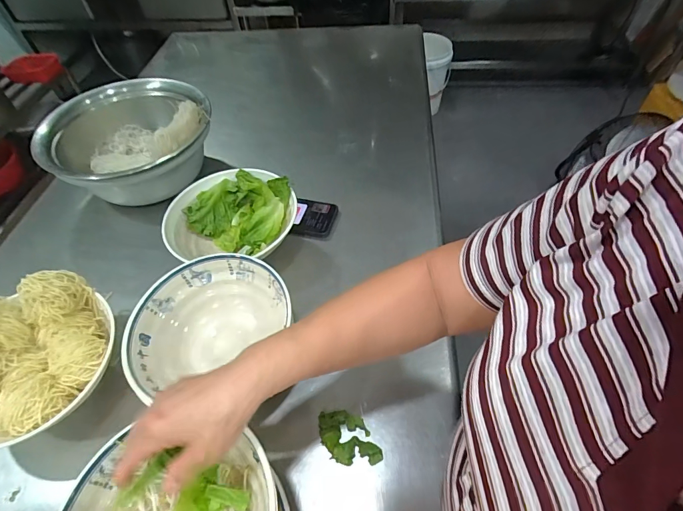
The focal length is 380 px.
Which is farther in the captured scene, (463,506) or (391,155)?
(391,155)

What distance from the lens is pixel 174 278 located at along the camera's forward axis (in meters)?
0.536

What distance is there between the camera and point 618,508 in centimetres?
16.6

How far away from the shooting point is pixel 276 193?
660 millimetres

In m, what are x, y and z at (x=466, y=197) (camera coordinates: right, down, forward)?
(0.600, -0.281, 1.819)

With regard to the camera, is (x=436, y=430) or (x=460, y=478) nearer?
(x=460, y=478)

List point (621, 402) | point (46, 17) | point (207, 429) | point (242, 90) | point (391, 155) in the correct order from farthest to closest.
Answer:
point (46, 17) > point (242, 90) > point (391, 155) > point (207, 429) > point (621, 402)

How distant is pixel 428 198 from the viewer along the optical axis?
0.743m

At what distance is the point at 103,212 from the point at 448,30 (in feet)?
7.647

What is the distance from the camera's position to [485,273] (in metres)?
0.298

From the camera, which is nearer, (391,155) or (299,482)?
(299,482)

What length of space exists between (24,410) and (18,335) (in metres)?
0.111

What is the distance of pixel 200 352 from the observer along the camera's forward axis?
525mm

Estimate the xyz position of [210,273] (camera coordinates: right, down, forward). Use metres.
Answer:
(-0.192, 0.027, 0.553)

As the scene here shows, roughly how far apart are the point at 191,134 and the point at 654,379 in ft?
2.447

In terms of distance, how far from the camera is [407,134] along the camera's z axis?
84.5cm

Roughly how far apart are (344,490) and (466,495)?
0.619 feet

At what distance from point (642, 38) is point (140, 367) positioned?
2606 millimetres

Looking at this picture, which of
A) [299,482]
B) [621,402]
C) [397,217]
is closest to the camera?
[621,402]

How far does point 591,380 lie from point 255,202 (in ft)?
1.901

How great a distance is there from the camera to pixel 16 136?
170.2cm

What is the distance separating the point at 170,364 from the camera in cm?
50.1

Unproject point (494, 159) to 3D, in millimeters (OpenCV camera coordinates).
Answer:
(786, -494, 1938)
